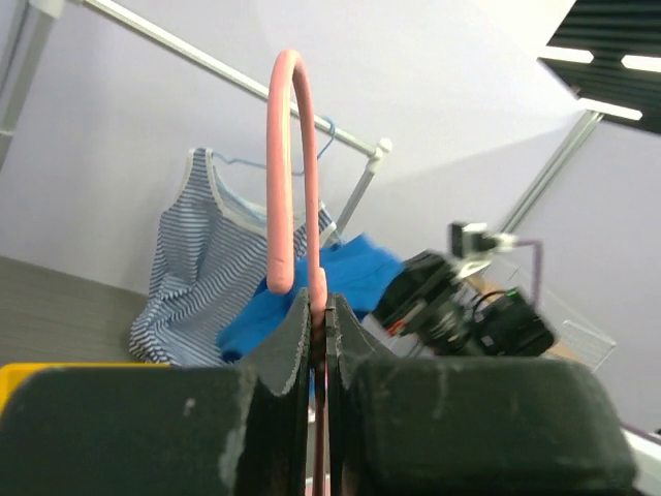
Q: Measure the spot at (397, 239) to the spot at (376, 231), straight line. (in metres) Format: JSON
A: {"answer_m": 0.072}
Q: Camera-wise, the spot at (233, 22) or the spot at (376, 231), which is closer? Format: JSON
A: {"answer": "spot at (233, 22)"}
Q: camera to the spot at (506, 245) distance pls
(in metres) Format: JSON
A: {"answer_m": 0.424}
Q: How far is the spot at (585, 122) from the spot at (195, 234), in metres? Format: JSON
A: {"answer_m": 1.049}
